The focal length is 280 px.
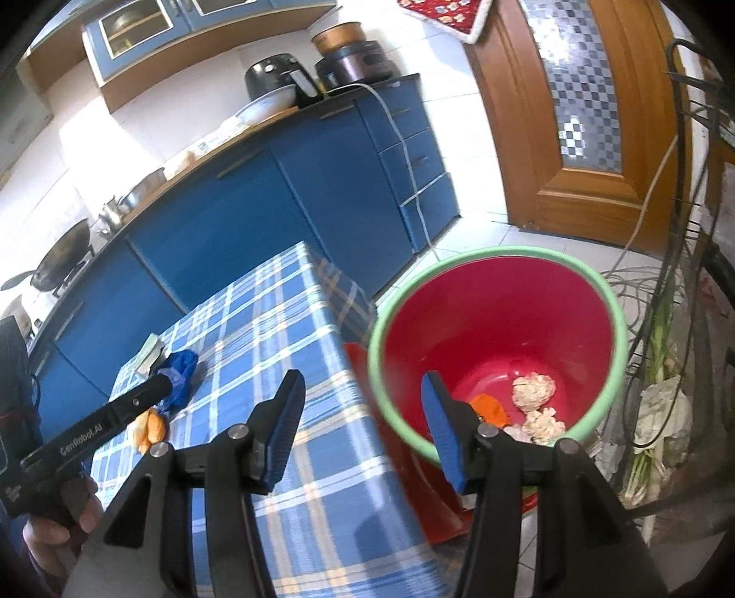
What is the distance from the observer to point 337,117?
0.80m

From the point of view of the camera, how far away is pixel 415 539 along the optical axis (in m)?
0.12

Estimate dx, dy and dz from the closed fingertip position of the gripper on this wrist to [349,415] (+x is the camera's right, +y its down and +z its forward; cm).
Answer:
(-1.2, 4.8, 7.4)

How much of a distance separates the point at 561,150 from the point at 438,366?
3.182 feet

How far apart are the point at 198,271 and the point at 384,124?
0.84 m

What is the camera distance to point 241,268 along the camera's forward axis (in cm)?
75.8

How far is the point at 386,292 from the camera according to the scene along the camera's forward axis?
118.3 cm

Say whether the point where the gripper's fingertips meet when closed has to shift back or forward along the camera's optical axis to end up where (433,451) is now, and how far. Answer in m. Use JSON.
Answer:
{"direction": "forward", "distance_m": 0.061}

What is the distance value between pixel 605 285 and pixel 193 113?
1.42 meters

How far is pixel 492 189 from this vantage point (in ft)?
3.78

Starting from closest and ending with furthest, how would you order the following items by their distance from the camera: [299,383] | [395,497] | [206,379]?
1. [299,383]
2. [395,497]
3. [206,379]

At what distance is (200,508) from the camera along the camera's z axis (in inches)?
6.93

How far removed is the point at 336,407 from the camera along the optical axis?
0.21m

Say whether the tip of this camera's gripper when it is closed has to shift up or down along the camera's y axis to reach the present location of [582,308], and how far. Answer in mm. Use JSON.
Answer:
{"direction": "up", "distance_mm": 32}

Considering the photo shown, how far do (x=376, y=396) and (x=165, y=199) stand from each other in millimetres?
699

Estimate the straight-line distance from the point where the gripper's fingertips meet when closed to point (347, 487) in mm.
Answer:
92

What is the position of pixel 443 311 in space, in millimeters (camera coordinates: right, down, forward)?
(102, 10, 350)

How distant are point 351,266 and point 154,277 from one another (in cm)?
67.3

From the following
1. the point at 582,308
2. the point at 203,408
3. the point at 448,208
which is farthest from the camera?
the point at 448,208

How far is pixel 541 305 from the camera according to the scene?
307 millimetres

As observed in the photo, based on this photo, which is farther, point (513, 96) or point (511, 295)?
point (513, 96)

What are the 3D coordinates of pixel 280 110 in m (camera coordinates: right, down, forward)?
(-0.257, -0.593, 0.691)

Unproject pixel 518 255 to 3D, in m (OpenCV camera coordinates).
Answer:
(0.177, -0.056, 0.286)

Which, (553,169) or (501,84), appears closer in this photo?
(501,84)

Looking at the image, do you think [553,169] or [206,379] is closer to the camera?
[206,379]

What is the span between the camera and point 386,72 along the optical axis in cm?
86.8

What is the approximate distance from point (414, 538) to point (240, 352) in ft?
0.93
